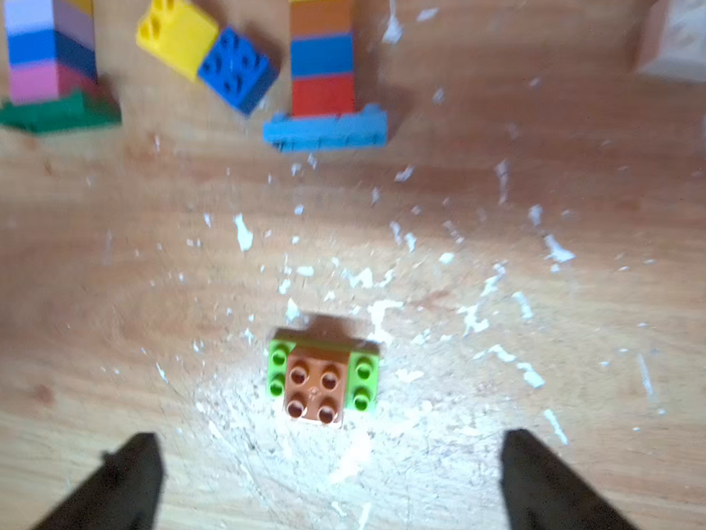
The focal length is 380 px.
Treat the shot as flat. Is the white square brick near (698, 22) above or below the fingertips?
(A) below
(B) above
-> (B) above
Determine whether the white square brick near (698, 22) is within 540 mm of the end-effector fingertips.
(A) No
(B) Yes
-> (B) Yes
